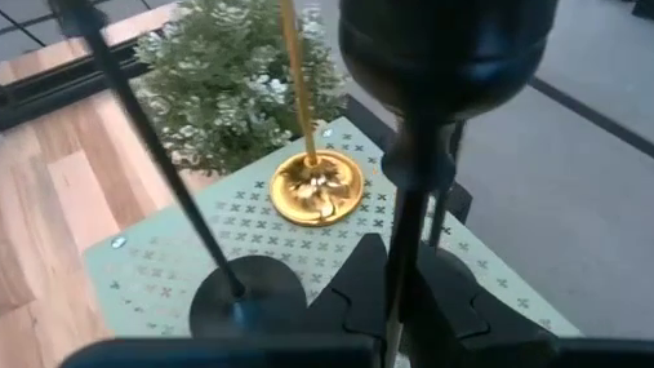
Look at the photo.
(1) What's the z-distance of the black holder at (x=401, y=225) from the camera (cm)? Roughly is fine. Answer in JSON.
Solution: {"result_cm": 8}
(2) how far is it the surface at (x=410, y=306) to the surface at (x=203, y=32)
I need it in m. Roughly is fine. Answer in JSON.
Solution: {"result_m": 0.31}
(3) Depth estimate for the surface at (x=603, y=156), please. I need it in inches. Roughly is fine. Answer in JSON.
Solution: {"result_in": 58}
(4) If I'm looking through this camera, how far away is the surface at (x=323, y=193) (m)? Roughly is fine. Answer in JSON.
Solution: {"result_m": 0.29}
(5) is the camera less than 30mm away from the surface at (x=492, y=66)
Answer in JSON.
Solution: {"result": false}
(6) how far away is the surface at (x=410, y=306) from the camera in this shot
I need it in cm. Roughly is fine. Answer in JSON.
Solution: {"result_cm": 8}
